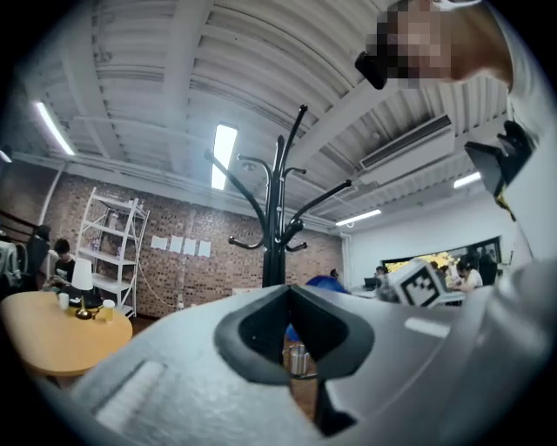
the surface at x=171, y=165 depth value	1.912 m.
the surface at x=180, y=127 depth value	1.145 m.
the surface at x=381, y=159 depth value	1.327 m.
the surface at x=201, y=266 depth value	1.994 m.
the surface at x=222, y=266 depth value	2.176 m.
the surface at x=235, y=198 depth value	2.320 m.
